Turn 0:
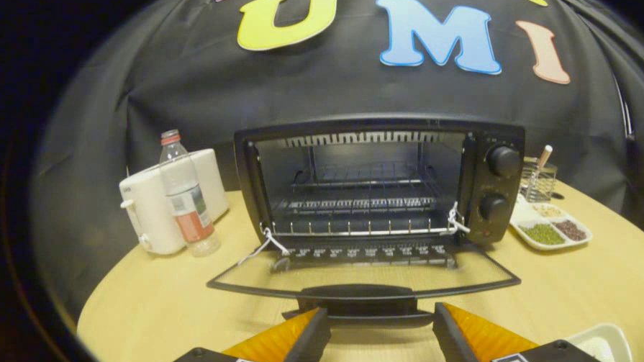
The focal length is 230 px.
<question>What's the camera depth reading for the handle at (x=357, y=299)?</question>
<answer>Looks like 0.137 metres.</answer>
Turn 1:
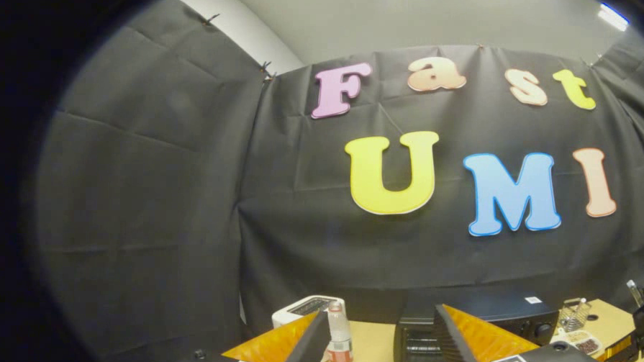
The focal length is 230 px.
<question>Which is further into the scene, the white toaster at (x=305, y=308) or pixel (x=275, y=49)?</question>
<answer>I'd go with pixel (x=275, y=49).</answer>
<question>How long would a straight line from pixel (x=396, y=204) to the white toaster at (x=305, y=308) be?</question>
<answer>Best guess: 0.484 metres.</answer>
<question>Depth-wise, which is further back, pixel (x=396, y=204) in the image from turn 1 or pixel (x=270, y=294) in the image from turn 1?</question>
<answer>It's pixel (x=270, y=294) in the image from turn 1.</answer>
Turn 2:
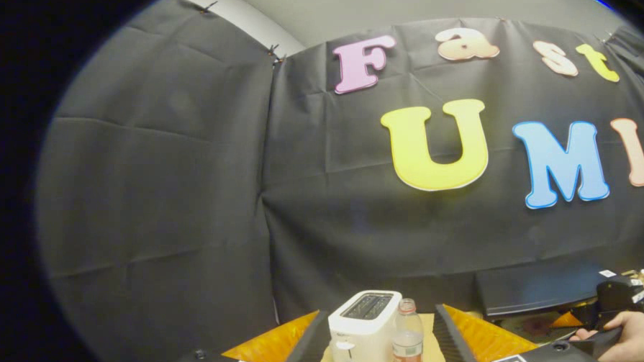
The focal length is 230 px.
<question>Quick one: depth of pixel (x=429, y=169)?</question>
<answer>0.658 metres, roughly.</answer>
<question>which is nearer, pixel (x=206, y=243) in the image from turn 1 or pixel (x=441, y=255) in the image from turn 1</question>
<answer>That would be pixel (x=441, y=255) in the image from turn 1.</answer>
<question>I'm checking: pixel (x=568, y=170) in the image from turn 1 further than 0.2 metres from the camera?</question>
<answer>Yes.</answer>
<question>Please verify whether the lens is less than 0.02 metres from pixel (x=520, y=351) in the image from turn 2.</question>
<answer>No.</answer>
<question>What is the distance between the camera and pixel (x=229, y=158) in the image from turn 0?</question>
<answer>0.668 metres, roughly.</answer>
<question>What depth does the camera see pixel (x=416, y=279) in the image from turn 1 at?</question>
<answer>Roughly 0.657 metres.</answer>
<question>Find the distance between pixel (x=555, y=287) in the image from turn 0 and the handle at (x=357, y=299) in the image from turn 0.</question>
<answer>Roughly 0.265 metres in a straight line.</answer>
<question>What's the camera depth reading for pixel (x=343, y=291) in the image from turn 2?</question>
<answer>0.756 metres.</answer>
